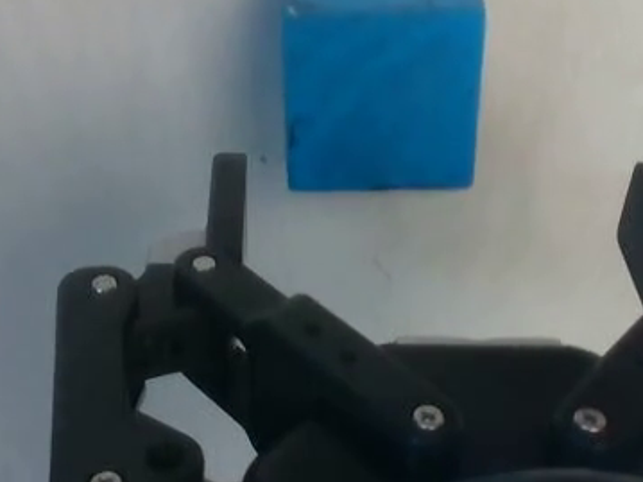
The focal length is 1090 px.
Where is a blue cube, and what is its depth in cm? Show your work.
Location: (380, 61)
Edges: (282, 68), (482, 64)
Apparent size = sqrt((482 - 282)^2 + (68 - 64)^2) = 200 px
Physical size ≈ 4.8 cm
Depth = focal length * physical size / apparent size = 1090 * 4.8 / 200 = 26.2 cm
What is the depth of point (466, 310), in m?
0.37
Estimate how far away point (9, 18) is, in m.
0.31
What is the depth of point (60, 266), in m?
0.36
